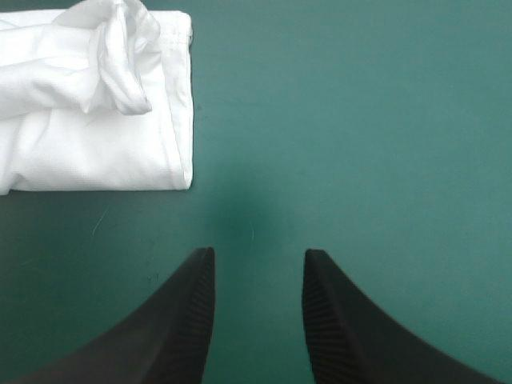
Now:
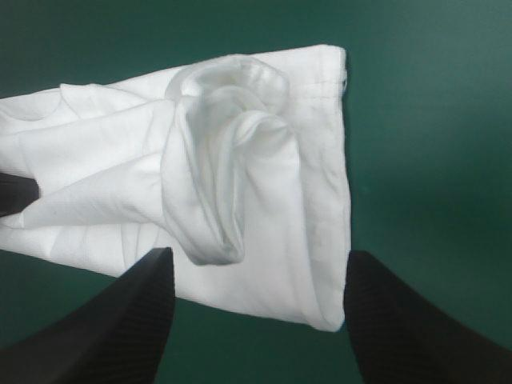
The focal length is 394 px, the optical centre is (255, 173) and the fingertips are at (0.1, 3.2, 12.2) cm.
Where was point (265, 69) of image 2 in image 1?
[148, 13]
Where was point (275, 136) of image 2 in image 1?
[152, 58]
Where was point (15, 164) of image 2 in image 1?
out of view
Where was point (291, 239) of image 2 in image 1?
[163, 123]
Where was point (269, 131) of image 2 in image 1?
[150, 52]
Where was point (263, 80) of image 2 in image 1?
[146, 20]
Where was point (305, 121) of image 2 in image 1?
[165, 58]
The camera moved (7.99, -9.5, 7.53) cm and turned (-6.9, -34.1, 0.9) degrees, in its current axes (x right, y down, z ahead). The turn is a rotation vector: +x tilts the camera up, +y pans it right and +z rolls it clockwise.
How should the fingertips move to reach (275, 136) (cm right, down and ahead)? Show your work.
In image 1: (152, 58)
Lens distortion: small
Without the rotation = (152, 58) rotated by (6.9, 34.1, -0.9) degrees = (393, -1)
Shift in y = -1 − 136 = -137 px
Pixels from centre = -1 − 173 = -174 px
Depth = (focal length × move down − pixels from centre × move ahead) ÷ shift = (394 × (-9.5) − (-174) × 7.53) ÷ (-137) = (-3743 − (-1310.22)) ÷ (-137) = -2432.78 ÷ (-137) = 17.8 cm
Right of the camera = (x − centre x) × depth ÷ focal length = (275 − 255) × 17.8 ÷ 394 = 0.9 cm
Down from the camera = (y − centre y) × depth ÷ focal length = (136 − 173) × 17.8 ÷ 394 = -1.7 cm
Offset = (right, down, depth) − fingertips = (0.9, -1.7, 17.8) − (0.1, 3.2, 12.2) = (0.8, -4.9, 5.6) cm
Would closing now pinch that exact spot? no
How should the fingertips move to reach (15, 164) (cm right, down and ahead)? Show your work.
In image 1: out of view, so can't triangulate
Estimated depth ≈ 29.6 cm
Right of the camera ≈ -17.8 cm
Down from the camera ≈ -0.7 cm
Offset = (right, down, depth) − fingertips = (-17.8, -0.7, 29.6) − (0.1, 3.2, 12.2) = (-17.9, -3.9, 17.4) cm
Would closing now pinch that exact spot? no
